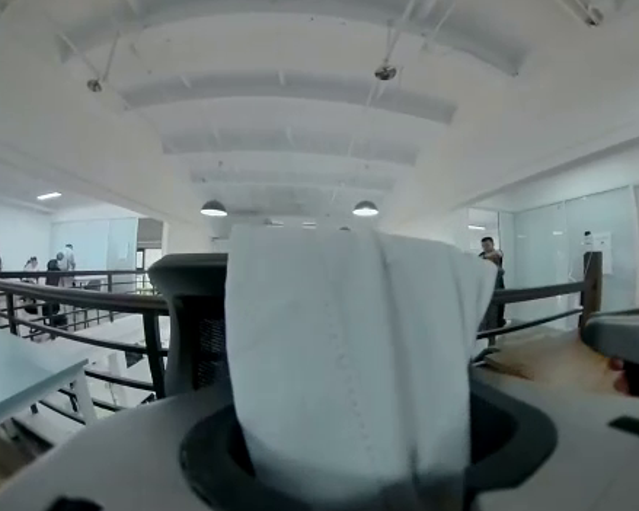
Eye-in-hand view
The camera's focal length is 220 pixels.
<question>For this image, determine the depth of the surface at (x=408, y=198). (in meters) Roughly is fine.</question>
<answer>Around 5.0 m.</answer>
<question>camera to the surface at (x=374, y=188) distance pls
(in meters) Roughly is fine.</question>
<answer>It's roughly 5.8 m from the lens.</answer>
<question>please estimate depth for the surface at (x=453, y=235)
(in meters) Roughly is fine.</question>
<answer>About 3.6 m from the camera.</answer>
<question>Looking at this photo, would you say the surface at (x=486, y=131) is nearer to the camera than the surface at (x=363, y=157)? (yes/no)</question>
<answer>Yes.</answer>
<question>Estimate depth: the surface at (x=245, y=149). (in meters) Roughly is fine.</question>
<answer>4.4 m from the camera.</answer>
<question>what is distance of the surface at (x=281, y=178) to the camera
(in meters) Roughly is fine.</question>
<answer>Maybe 5.4 m.</answer>
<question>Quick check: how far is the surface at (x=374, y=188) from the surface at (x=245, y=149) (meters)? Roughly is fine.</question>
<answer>My estimate is 3.4 m.</answer>
